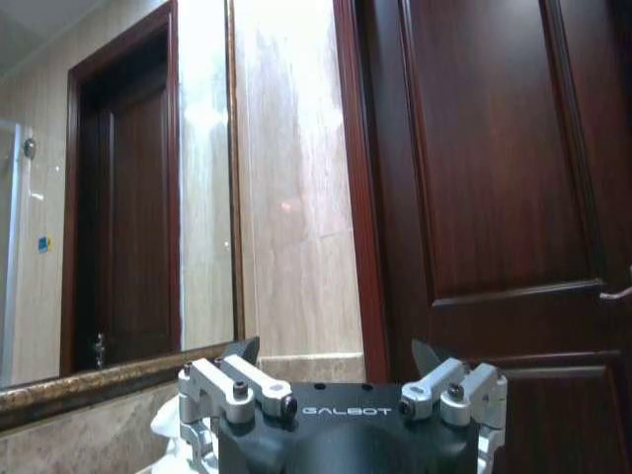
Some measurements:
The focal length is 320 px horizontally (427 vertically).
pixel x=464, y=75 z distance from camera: 100.9 cm
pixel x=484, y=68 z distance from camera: 98.6 cm
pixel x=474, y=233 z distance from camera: 95.9 cm
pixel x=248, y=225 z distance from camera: 117.5 cm
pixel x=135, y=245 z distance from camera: 154.3 cm
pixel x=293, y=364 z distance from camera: 104.4 cm
